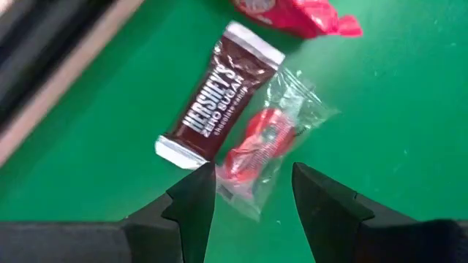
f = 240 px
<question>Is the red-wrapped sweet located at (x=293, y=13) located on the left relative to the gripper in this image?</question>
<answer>No</answer>
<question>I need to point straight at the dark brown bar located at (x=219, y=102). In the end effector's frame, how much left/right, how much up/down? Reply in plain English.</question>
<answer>The sideways and vertical offset from the gripper's axis to the dark brown bar located at (x=219, y=102) is 1.8 centimeters left and 3.0 centimeters up.</answer>
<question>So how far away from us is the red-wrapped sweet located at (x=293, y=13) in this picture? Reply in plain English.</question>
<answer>Close to 10.4 centimeters.</answer>
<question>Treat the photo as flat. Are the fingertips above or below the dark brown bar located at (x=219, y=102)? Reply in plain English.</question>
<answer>The fingertips appear below the dark brown bar located at (x=219, y=102) in the photo.</answer>
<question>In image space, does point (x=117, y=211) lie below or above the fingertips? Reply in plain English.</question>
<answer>In the picture, point (x=117, y=211) is below the fingertips.</answer>
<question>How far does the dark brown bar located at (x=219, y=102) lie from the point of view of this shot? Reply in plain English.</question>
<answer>The camera is 11.4 centimeters from the dark brown bar located at (x=219, y=102).</answer>
